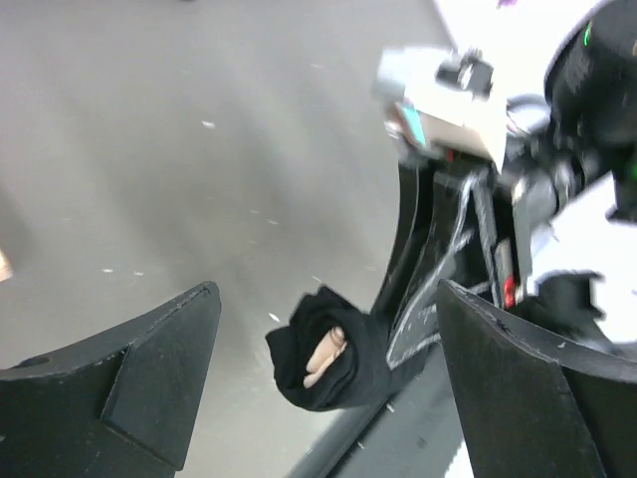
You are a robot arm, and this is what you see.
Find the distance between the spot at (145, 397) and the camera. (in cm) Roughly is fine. 9 centimeters
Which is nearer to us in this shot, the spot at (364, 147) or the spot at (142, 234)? the spot at (142, 234)
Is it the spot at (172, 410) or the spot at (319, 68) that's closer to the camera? the spot at (172, 410)
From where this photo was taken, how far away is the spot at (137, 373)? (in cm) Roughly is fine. 9 centimeters
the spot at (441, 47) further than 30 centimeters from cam yes
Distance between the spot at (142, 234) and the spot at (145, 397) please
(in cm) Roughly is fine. 24 centimeters
